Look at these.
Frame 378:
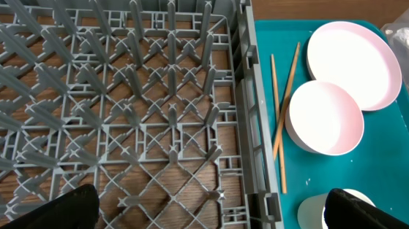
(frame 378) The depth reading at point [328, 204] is 9.3 centimeters.
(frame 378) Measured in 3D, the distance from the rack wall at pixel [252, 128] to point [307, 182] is 13.8 centimeters.
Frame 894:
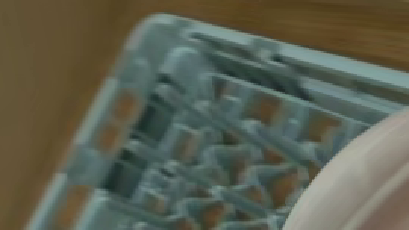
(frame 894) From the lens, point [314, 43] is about 47.0 centimeters away.
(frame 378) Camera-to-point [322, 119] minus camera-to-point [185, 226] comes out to 6.9 centimeters.
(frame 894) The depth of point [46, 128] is 65.4 centimeters.
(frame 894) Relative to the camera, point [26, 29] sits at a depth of 62.0 centimeters.
